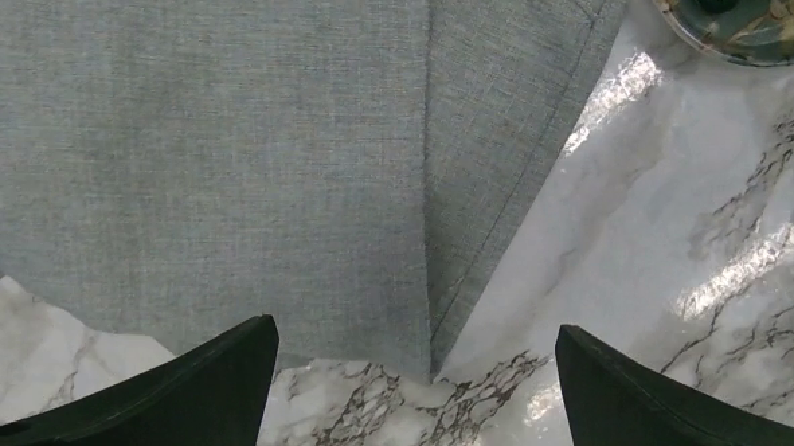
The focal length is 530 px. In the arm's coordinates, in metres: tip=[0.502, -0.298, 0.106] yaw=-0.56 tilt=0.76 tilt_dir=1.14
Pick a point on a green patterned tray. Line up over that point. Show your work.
Green patterned tray: at (781, 24)
Where the gripper would land: (442, 293)
Error right in the picture ≈ 0.127 m
Error up in the picture ≈ 0.104 m
Picture right, in the arm's axes = (cos(yaw), sin(yaw)) = (cos(-0.56), sin(-0.56)) = (0.847, -0.531)
Picture up, in the arm's axes = (-sin(yaw), cos(yaw)) = (0.531, 0.847)
Move = error right · picture right + error up · picture up = 0.127 · (0.847, -0.531) + 0.104 · (0.531, 0.847) = (0.163, 0.021) m
Target = tip + move = (0.502, -0.298) + (0.163, 0.021) = (0.665, -0.277) m
Length of the move = √(0.163² + 0.021²) = 0.164 m
Already lined up (within 0.02 m)? 0.164 ≥ 0.02, so no
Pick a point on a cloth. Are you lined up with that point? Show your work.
Cloth: at (305, 135)
Where the gripper would land: (442, 293)
Error right in the picture ≈ -0.058 m
Error up in the picture ≈ 0.068 m
Picture right, in the arm's axes = (cos(yaw), sin(yaw)) = (cos(-0.56), sin(-0.56)) = (0.847, -0.531)
Picture up, in the arm's axes = (-sin(yaw), cos(yaw)) = (0.531, 0.847)
Move = error right · picture right + error up · picture up = -0.058 · (0.847, -0.531) + 0.068 · (0.531, 0.847) = (-0.013, 0.088) m
Target = tip + move = (0.502, -0.298) + (-0.013, 0.088) = (0.489, -0.210) m
Length of the move = √((-0.013)² + 0.088²) = 0.089 m
Lined up (within 0.02 m)? 0.089 ≥ 0.02, so no
